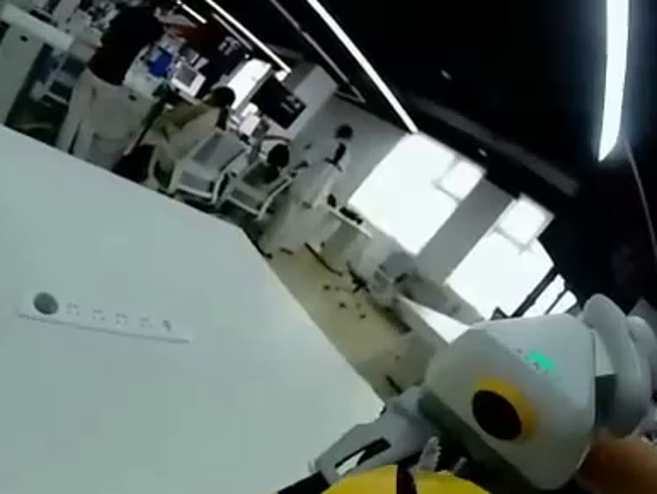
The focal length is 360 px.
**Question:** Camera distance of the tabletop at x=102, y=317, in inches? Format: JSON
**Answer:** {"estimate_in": 17.6}

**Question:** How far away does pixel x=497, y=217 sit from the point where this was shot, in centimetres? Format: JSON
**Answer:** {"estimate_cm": 478.6}

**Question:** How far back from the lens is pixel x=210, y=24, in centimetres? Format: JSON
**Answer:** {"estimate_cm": 270.0}

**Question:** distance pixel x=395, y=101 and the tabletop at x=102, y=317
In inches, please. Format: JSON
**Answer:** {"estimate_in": 209.1}

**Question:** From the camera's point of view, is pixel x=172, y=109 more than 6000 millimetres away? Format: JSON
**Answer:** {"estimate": false}

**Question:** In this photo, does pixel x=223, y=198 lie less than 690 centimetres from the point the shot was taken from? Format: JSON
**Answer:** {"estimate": true}

